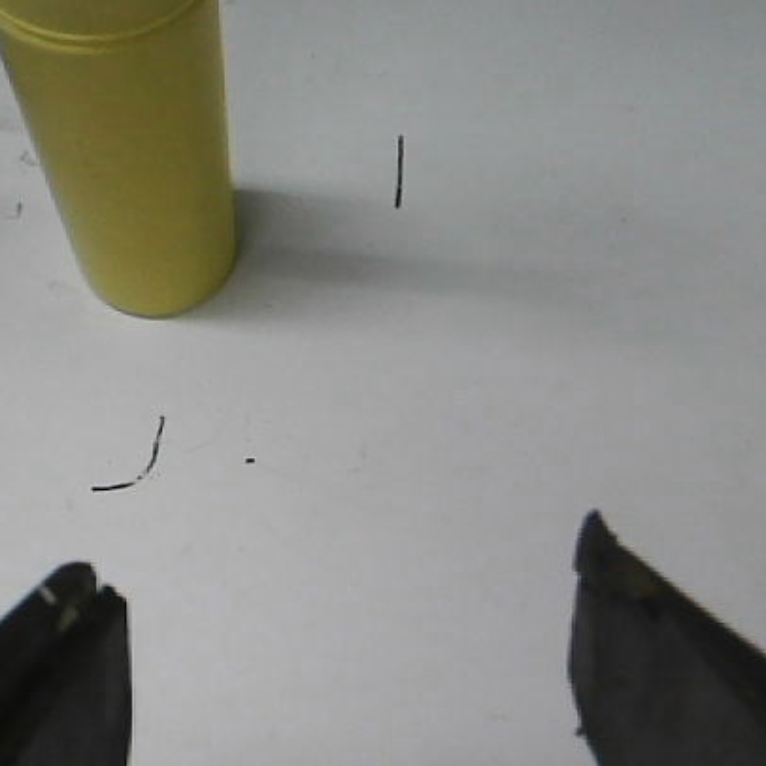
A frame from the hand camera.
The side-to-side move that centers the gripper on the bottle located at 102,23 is 59 millimetres left.
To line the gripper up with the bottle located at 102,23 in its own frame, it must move 70 millimetres up.
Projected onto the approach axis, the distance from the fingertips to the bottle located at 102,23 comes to 145 millimetres.
